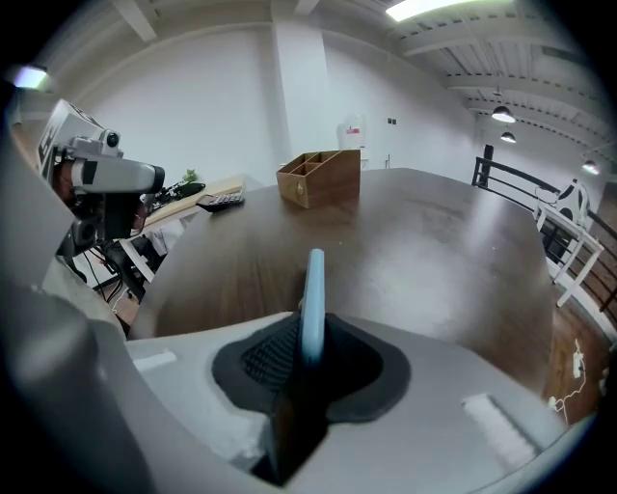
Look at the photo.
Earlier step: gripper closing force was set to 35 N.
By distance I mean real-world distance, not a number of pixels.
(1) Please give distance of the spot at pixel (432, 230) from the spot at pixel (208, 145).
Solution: 1941 mm
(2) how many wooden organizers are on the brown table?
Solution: There is one wooden organizer on the table.
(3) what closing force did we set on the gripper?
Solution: 35 N
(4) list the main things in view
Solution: brown table, wooden organizer, light blue stick-like object, calculator-like device, robot arm, plant, hanging lamps, railing
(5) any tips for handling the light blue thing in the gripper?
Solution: hold it gently but firmly, and avoid knocking its tip
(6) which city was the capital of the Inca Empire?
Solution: Cusco
